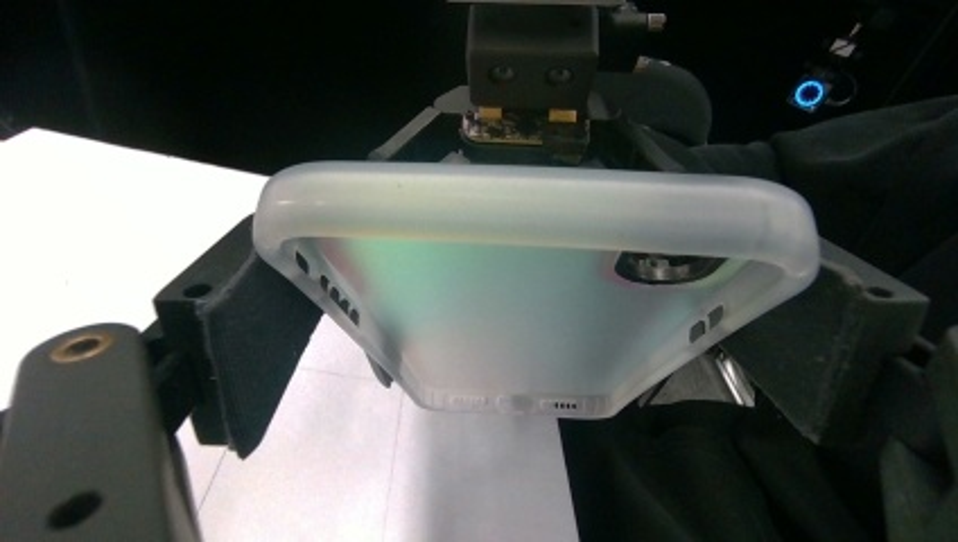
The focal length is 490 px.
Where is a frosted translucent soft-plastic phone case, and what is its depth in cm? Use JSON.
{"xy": [450, 256], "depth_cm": 8.2}
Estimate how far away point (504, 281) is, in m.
0.09
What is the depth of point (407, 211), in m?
0.06
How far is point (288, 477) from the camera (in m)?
0.27
